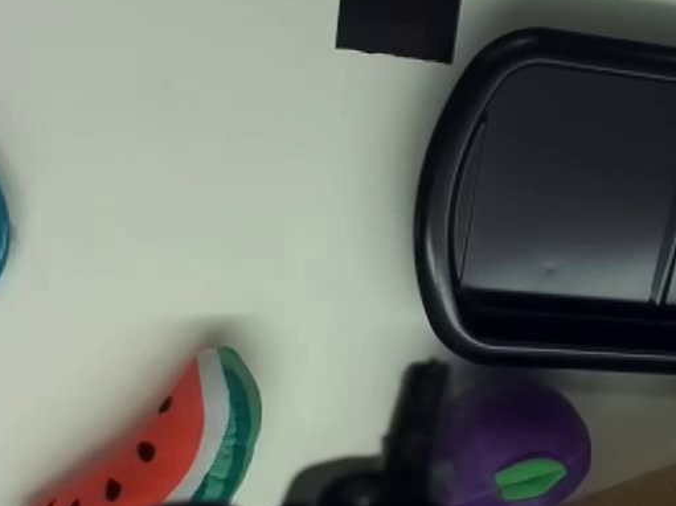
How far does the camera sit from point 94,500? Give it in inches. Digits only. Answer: 18.1
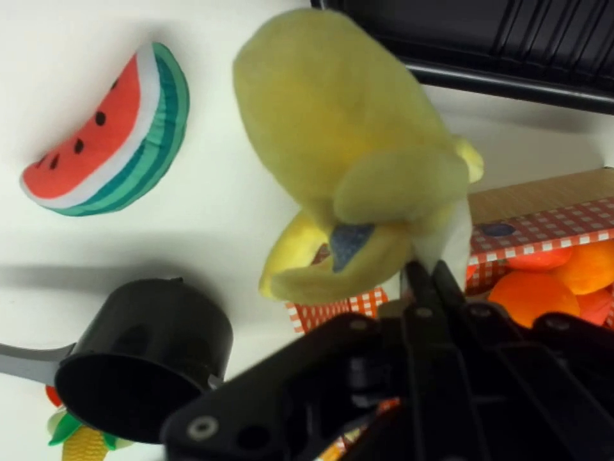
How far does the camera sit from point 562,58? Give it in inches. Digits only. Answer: 11.6
